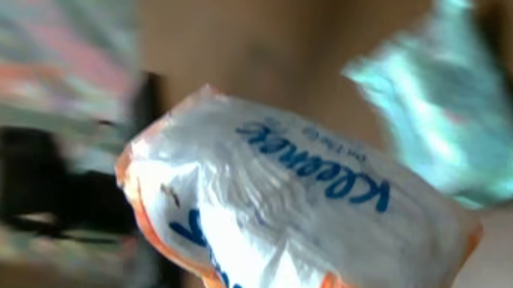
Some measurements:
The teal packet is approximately 65 mm in width.
